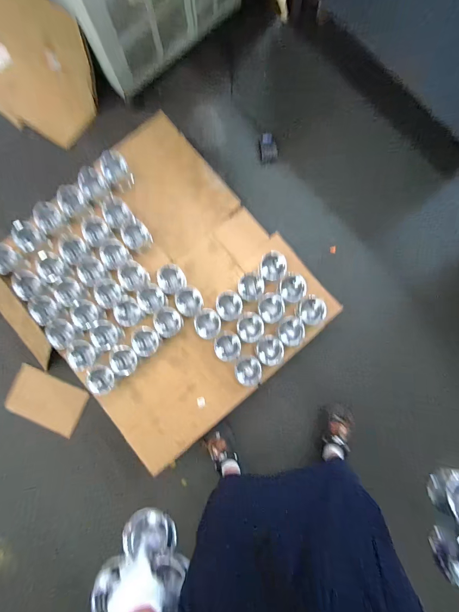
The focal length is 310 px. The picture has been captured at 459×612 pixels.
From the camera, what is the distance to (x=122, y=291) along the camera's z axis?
111.2cm

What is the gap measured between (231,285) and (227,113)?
0.829m

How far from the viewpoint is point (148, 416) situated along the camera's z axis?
3.681 ft

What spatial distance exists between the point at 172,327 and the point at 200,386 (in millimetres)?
242

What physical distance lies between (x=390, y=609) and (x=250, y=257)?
0.962 meters

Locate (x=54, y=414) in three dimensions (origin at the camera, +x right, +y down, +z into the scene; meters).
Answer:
(-0.737, 0.458, 1.298)

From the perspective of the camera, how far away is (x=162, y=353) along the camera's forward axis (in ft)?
3.745

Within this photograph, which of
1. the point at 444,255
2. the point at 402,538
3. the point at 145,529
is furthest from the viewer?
the point at 444,255

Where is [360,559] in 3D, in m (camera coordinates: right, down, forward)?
(0.216, 0.418, 0.509)

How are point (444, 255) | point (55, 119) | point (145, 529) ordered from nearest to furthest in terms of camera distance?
point (145, 529) → point (55, 119) → point (444, 255)

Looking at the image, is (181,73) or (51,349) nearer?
(51,349)

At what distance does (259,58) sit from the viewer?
1.405 meters

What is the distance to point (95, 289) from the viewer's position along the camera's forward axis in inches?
43.89

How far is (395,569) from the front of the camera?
0.526 meters

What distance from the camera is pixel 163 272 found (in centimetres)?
110.0

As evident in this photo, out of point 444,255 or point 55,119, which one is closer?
point 55,119

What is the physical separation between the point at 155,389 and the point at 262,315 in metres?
0.479

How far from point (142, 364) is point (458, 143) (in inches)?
63.40

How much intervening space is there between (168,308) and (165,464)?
21.99 inches

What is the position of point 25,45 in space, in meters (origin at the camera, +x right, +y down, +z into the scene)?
(-0.873, -1.115, 1.322)

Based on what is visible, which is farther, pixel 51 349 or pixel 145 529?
pixel 51 349

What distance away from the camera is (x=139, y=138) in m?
1.169

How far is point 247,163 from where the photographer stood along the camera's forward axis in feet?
4.411
